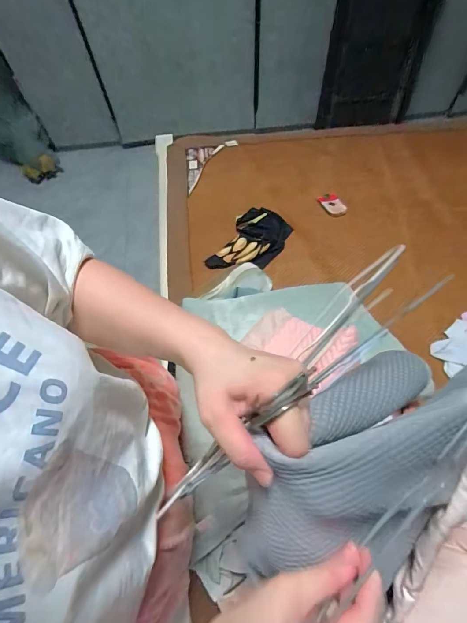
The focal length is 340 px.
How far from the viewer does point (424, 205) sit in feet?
3.664

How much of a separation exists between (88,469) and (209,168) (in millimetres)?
1164

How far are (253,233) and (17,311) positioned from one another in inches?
34.51

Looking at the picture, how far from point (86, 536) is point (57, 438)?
0.243 feet

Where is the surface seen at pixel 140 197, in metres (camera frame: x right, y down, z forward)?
(-0.491, -0.607, 1.859)

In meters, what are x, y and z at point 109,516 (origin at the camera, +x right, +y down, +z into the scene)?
(-0.095, 0.158, 0.265)

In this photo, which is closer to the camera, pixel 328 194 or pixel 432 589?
pixel 432 589

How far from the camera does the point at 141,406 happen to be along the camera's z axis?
38.1 centimetres

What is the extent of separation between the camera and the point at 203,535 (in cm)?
64.8

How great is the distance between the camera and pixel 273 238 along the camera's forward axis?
1057 mm

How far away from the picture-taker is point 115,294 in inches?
13.57

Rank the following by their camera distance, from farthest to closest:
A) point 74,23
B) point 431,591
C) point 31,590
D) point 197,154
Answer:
point 74,23 → point 197,154 → point 431,591 → point 31,590

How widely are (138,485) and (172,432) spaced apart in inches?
7.10

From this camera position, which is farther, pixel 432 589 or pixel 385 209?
pixel 385 209

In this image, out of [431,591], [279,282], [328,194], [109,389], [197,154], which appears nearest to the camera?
[109,389]

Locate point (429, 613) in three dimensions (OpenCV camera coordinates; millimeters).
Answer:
(302, 463, 513)

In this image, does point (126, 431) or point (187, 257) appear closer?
point (126, 431)

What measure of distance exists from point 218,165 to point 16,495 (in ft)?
3.926

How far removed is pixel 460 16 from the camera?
617mm

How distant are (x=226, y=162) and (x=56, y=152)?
139.4 cm

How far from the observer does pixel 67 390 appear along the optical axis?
0.243 meters

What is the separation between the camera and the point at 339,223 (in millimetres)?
1092

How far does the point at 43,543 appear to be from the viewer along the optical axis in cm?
21.6
